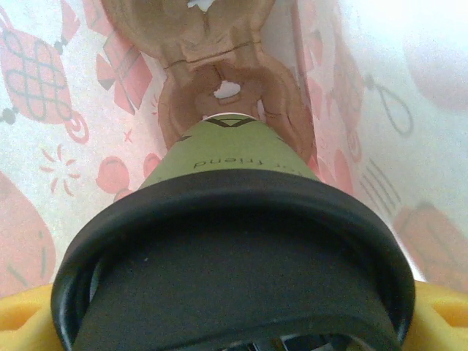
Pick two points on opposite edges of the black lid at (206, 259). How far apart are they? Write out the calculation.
True size ≈ 7.5 cm
Opposite edges: (63, 260), (405, 259)
Size in the image = √((405 − 63)² + (260 − 259)²) = 342 px
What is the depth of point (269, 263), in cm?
5.4
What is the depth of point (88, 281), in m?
0.069
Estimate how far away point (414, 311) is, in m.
0.077
